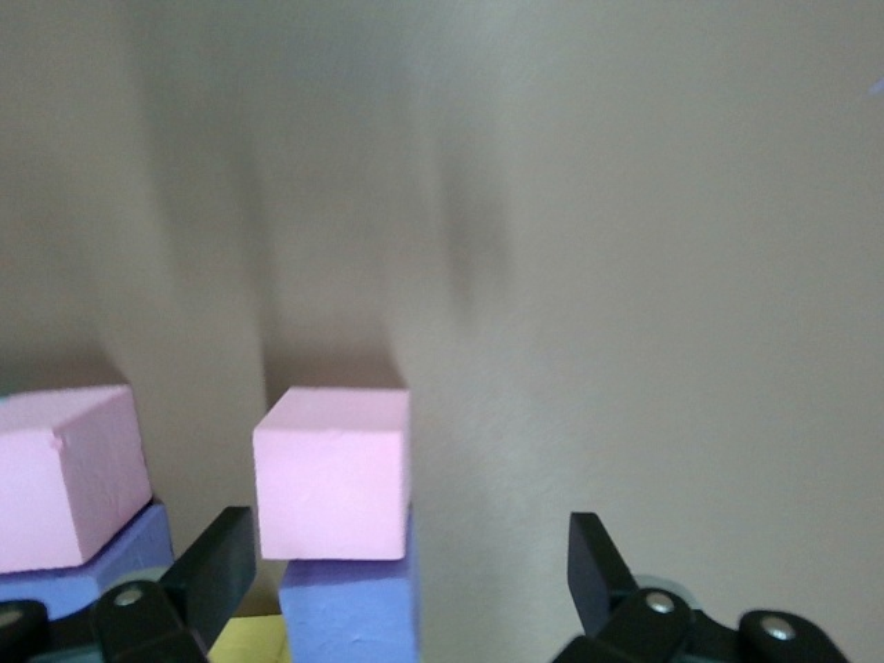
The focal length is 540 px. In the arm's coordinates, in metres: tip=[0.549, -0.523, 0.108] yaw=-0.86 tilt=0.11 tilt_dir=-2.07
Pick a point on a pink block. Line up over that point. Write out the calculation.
Pink block: at (332, 474)
Spot straight below the gripper: (418, 414)
Gap right in the image ≈ -0.032 m
Gap up in the image ≈ 0.001 m
Image right, in the arm's axes = (cos(yaw), sin(yaw)) = (cos(-0.86), sin(-0.86)) = (0.652, -0.758)
Image up, in the arm's axes = (-sin(yaw), cos(yaw)) = (0.758, 0.652)
Move = gap right × image right + gap up × image up = -0.032 × (0.652, -0.758) + 0.001 × (0.758, 0.652) = (-0.020, 0.025) m
Goal = tip + move = (0.549, -0.523) + (-0.020, 0.025) = (0.529, -0.498) m
Distance to move = √((-0.020)² + 0.025²) = 0.032 m
Lined up to begin with (within 0.02 m)? 0.032 ≥ 0.02, so no
